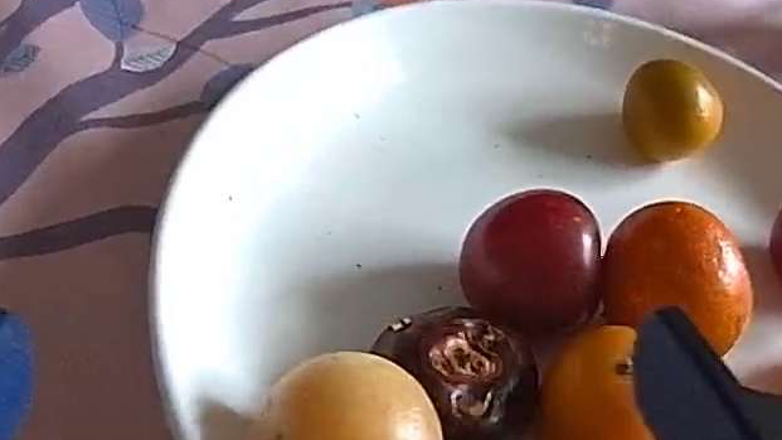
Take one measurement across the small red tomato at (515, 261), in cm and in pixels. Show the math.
Actual size ≈ 3.6 cm
Opposite edges: (460, 261), (600, 261)
Size in the image = 600 − 460 = 140 px
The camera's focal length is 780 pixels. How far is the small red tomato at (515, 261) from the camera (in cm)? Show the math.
Depth = focal length × actual size ÷ size in the image = 780 × 3.6 ÷ 140 = 20.1 cm
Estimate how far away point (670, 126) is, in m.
0.25
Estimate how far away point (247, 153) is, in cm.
21.8
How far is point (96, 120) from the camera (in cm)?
25.7
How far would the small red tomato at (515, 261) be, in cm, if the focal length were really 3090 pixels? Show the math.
Depth = focal length × actual size ÷ size in the image = 3090 × 3.6 ÷ 140 = 79.5 cm
